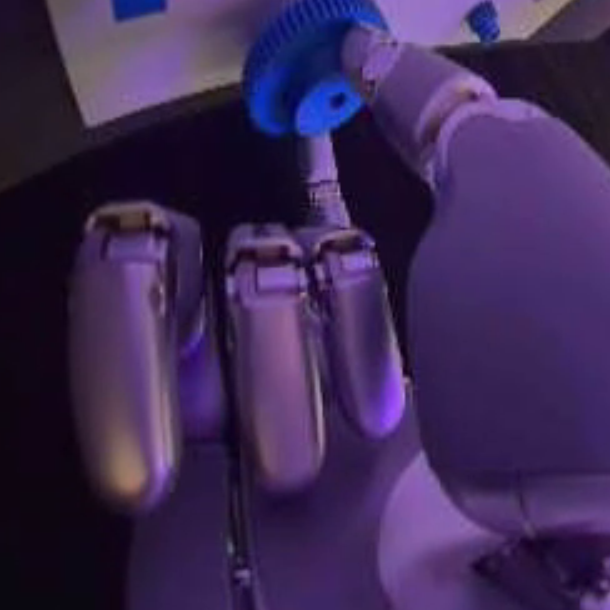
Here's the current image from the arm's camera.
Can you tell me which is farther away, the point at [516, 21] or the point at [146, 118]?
the point at [516, 21]
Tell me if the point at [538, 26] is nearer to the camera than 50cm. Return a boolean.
true
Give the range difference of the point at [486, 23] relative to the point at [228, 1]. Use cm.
6.1cm
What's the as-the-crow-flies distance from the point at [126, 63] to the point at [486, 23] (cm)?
20.6cm
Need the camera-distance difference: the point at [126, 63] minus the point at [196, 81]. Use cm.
-3.1cm
